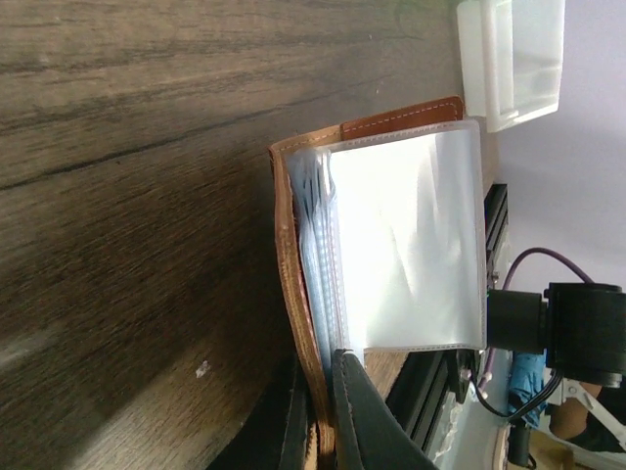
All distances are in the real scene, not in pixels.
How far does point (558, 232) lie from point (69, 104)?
720 millimetres

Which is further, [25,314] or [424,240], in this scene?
[424,240]

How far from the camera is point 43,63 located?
7.6 centimetres

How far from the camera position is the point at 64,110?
0.261ft

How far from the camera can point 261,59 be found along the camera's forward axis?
131 millimetres

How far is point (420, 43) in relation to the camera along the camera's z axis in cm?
26.5

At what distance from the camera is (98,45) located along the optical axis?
8.5cm

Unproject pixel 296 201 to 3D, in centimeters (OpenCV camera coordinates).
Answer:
(-0.5, -0.9, 9.1)

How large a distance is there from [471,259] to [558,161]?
1.915 feet

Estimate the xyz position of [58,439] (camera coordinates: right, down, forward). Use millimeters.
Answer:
(-55, 43, 80)

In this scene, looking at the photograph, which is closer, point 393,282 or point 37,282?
point 37,282

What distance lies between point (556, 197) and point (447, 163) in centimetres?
61.0

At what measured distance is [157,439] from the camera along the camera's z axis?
10.1 cm

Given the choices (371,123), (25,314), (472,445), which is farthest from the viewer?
(472,445)

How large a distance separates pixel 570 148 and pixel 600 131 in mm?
41

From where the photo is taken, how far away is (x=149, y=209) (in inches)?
3.81

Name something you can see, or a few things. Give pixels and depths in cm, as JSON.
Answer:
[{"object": "card holder", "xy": [290, 294], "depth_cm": 8.2}]

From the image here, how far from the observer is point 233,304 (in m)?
0.122
